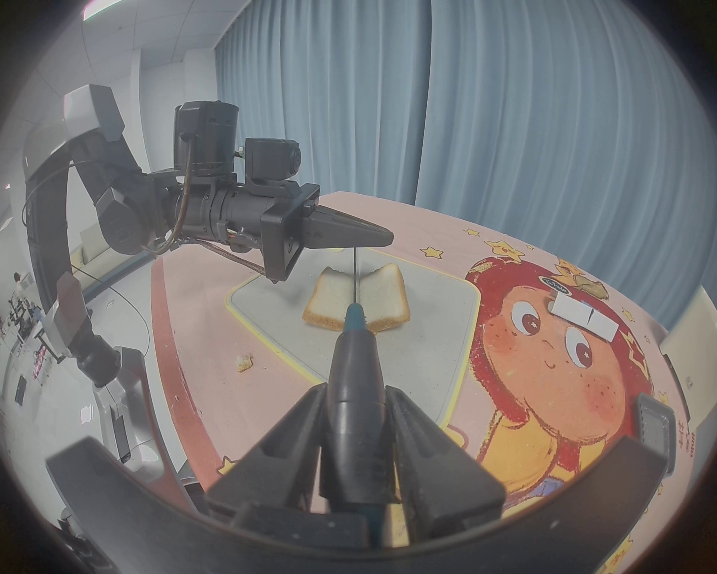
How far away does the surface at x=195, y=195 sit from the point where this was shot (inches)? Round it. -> 5 in, roughly.
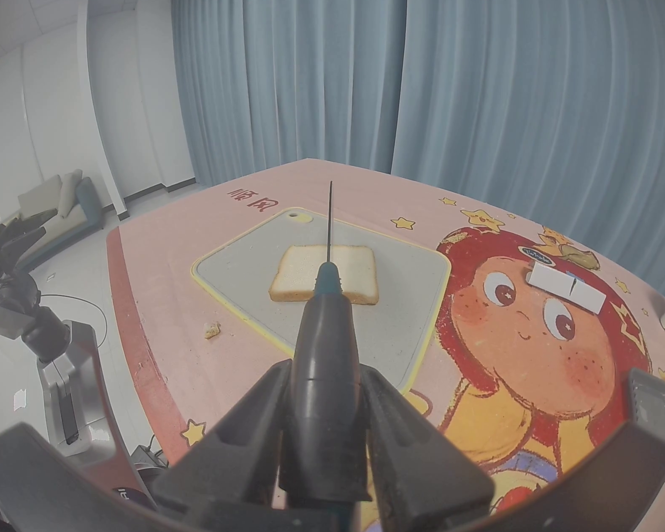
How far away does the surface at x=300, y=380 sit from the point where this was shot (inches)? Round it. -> 3 in, roughly.
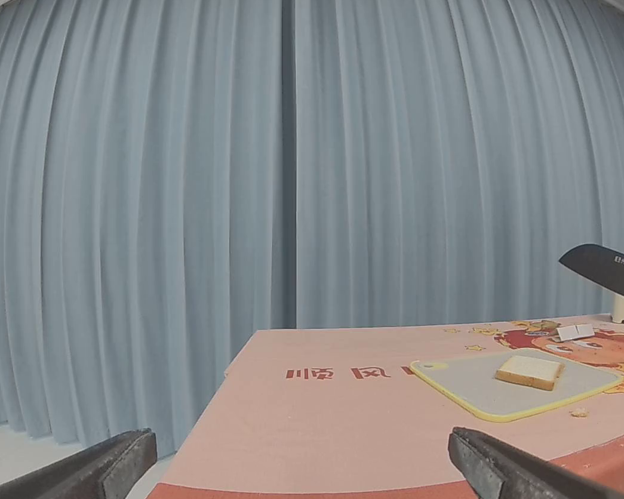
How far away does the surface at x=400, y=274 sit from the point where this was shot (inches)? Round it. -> 48 in, roughly.
